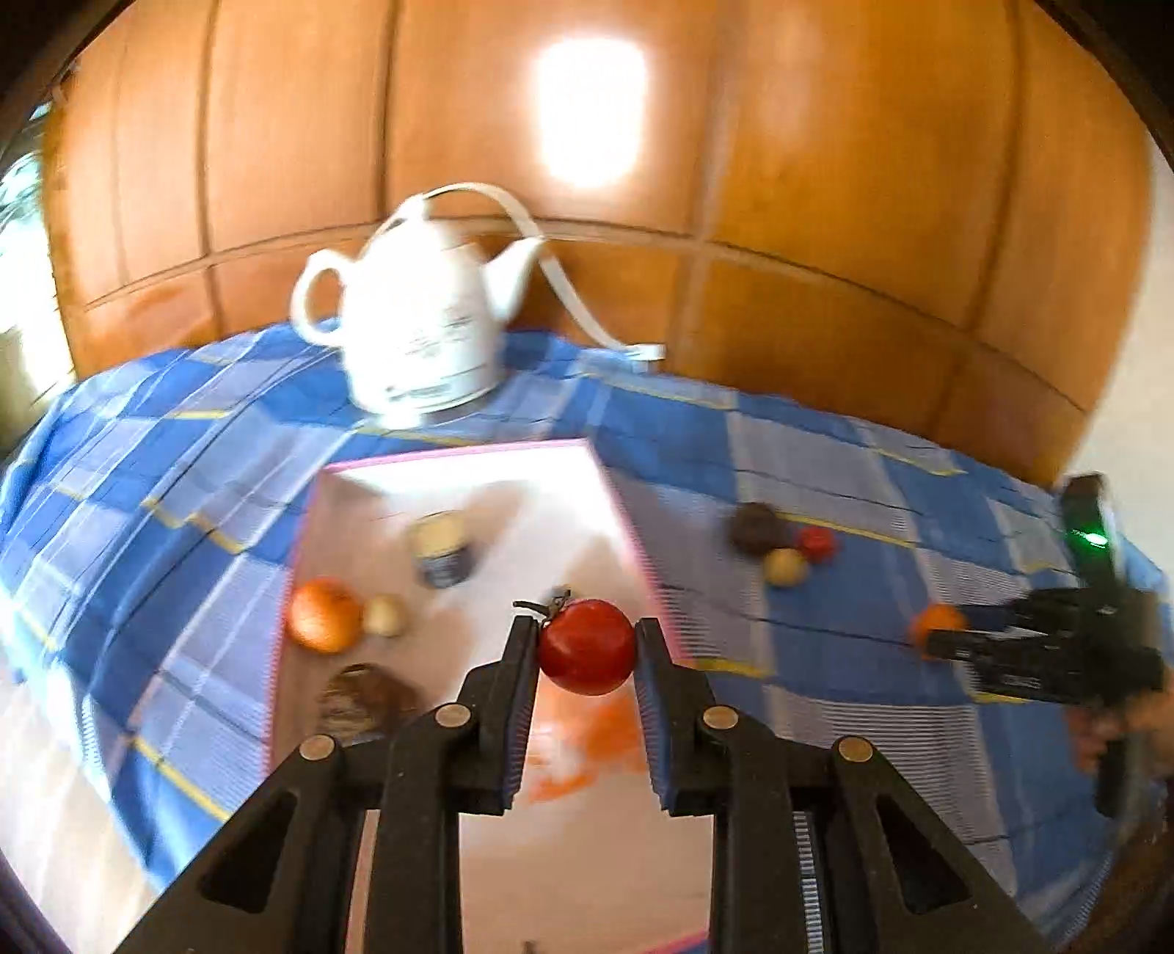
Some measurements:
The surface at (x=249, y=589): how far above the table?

approximately 0.0 cm

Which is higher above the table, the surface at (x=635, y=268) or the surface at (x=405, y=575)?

the surface at (x=635, y=268)

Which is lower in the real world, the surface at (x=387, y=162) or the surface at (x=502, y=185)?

the surface at (x=502, y=185)

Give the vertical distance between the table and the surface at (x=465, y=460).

approximately 2.3 cm

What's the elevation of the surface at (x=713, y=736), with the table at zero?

approximately 13.5 cm

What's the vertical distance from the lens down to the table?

approximately 20.9 cm

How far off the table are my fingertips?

approximately 9.6 cm

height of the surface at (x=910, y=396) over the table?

approximately 4.7 cm

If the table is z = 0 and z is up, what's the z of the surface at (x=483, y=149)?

approximately 24.4 cm

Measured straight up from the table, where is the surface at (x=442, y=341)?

approximately 7.4 cm

